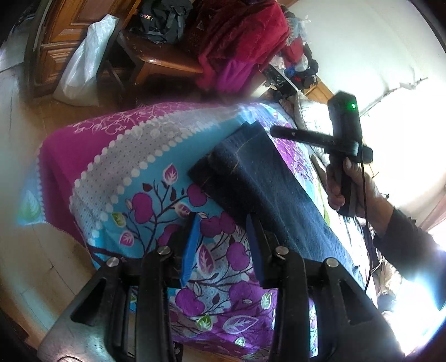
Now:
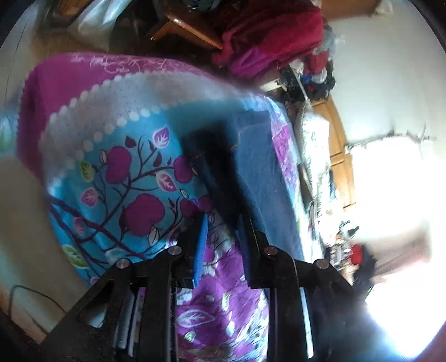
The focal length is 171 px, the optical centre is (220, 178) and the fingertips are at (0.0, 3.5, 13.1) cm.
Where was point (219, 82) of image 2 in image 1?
[208, 107]
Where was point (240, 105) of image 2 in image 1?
[234, 122]
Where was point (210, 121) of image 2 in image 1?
[207, 148]
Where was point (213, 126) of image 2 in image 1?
[210, 156]
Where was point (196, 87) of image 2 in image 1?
[187, 122]
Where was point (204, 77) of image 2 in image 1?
[193, 109]
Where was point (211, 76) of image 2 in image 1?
[200, 104]
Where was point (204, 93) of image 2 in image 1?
[197, 124]
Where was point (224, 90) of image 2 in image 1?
[215, 115]
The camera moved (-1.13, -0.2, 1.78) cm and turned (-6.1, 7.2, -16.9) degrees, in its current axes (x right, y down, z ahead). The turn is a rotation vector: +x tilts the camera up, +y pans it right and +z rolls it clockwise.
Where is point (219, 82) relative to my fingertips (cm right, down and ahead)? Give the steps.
Match in image 1: (208, 107)
Lens distortion: too large to triangulate
Depth ~ 21.4 cm
Right of the camera ~ -0.2 cm
Down from the camera ~ -13.7 cm
From the fingertips = (right, down, depth) - fingertips = (-0.2, -13.7, 21.4) - (0.0, 3.5, 13.1) = (-0.2, -17.2, 8.3) cm
If I closed now, would that point be between the fingertips? no
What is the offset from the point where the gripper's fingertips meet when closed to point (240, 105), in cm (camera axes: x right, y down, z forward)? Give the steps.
Match in image 1: (234, 122)
Lens distortion: small
Without the rotation = (234, 122) rotated by (6.1, -7.2, 16.9) degrees = (232, 105)
Parallax in x = 232 - 240 = -8 px, too small to triangulate
Depth ~ 24.1 cm
Right of the camera ~ 3.0 cm
Down from the camera ~ -11.1 cm
From the fingertips = (right, down, depth) - fingertips = (3.0, -11.1, 24.1) - (0.0, 3.5, 13.1) = (3.0, -14.6, 11.0) cm
If I closed now, would that point be between the fingertips? no
